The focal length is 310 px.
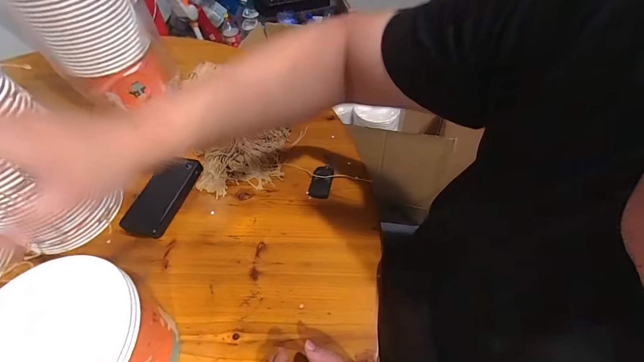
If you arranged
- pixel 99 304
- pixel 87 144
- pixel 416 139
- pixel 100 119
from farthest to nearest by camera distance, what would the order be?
pixel 416 139, pixel 99 304, pixel 100 119, pixel 87 144

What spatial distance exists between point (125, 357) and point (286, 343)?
0.184 meters

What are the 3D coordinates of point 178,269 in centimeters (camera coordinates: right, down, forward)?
(-22.2, 13.6, 47.2)

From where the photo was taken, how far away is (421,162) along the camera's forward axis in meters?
0.741

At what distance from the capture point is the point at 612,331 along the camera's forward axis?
0.916 feet

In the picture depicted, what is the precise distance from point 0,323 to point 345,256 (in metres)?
0.385

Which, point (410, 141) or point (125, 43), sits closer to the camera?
point (125, 43)

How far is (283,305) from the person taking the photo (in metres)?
0.431

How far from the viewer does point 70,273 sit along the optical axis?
0.319m

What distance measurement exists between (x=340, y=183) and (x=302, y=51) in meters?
0.257

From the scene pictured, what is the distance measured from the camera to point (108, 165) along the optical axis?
256 mm

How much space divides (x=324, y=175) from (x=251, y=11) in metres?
1.756

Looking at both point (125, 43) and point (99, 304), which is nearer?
point (99, 304)

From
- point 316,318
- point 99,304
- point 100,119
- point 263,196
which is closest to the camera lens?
point 100,119

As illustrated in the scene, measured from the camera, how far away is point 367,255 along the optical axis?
0.463 m

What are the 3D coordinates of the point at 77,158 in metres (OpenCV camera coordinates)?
(-0.191, -0.018, 0.239)

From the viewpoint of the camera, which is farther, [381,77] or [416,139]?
[416,139]

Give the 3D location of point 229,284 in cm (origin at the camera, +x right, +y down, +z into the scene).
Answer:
(-13.7, 15.4, 45.3)

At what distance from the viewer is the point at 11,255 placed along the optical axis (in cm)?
48.2

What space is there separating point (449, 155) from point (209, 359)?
0.616 m

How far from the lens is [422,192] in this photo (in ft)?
2.606

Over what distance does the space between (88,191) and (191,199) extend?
11.54 inches

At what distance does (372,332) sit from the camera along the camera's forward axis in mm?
404
